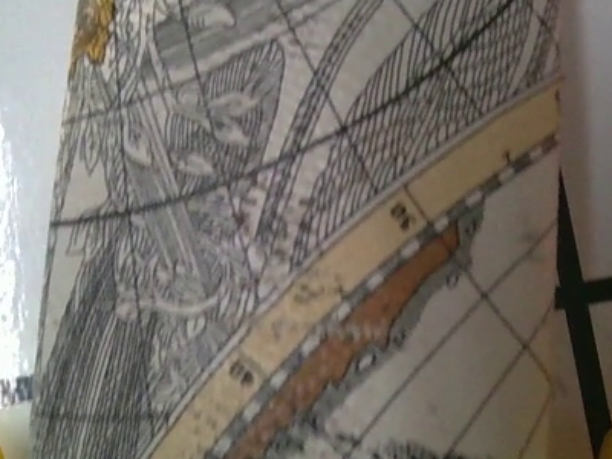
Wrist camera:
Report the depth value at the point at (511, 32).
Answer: 6.8 cm
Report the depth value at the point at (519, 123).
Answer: 6.7 cm
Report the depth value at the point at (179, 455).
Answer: 6.2 cm
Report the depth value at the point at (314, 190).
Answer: 6.4 cm
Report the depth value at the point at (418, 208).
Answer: 6.4 cm
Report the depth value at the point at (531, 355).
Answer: 6.5 cm
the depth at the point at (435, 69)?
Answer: 6.6 cm
